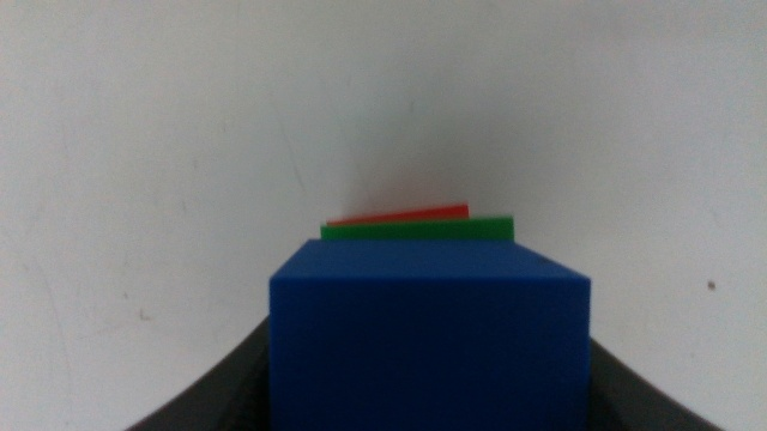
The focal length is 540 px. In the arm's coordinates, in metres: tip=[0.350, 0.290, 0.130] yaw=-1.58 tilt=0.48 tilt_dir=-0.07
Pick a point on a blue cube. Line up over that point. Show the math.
Blue cube: at (428, 335)
Where the gripper would land: (409, 364)
Offset right in the image: about 0.003 m
Offset up in the image: about 0.007 m
Image right, in the arm's axes = (cos(yaw), sin(yaw)) = (cos(-1.58), sin(-1.58)) = (-0.009, -1.000)
Image up, in the arm's axes = (-sin(yaw), cos(yaw)) = (1.000, -0.009)
Move = offset right * image right + offset up * image up = 0.003 * (-0.009, -1.000) + 0.007 * (1.000, -0.009) = (0.007, -0.003) m
Target = tip + move = (0.350, 0.290) + (0.007, -0.003) = (0.357, 0.287) m
Distance to move = sqrt(0.007^2 + (-0.003)^2) = 0.008 m
Lined up before moving (within 0.02 m)? 0.008 < 0.02, so yes
